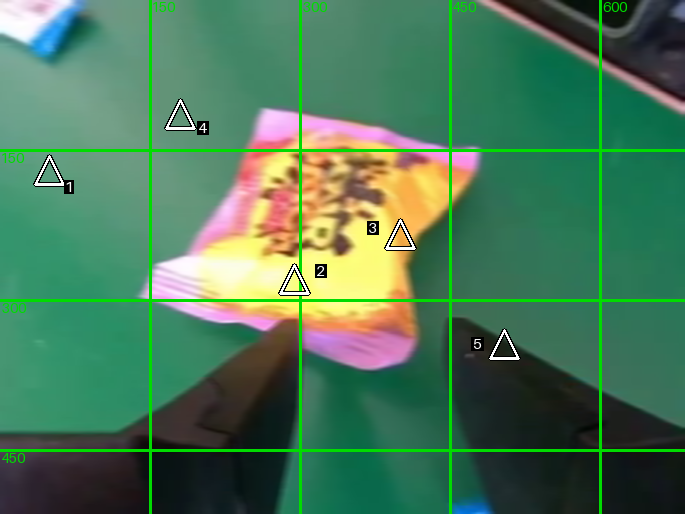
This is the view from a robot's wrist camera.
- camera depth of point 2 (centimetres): 11.1
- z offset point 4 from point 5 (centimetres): 8.9
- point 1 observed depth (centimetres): 17.9
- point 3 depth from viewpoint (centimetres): 11.3
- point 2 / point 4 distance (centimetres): 10.4
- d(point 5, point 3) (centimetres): 3.7
